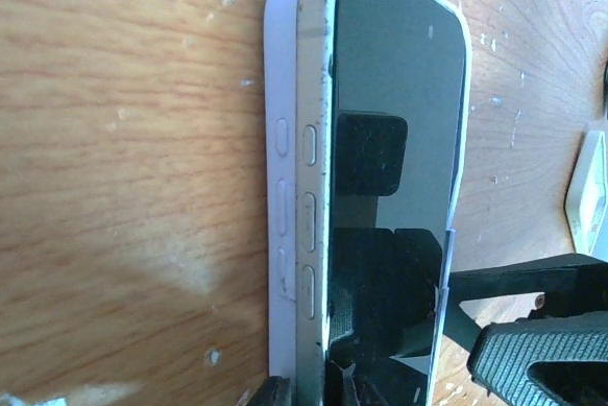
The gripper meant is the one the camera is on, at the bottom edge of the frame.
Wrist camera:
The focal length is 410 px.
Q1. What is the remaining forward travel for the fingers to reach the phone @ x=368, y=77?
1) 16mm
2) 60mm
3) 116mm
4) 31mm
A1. 1

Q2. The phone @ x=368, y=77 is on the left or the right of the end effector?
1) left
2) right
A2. 2

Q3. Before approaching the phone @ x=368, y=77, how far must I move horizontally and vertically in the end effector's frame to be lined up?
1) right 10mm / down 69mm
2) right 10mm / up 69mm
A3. 2

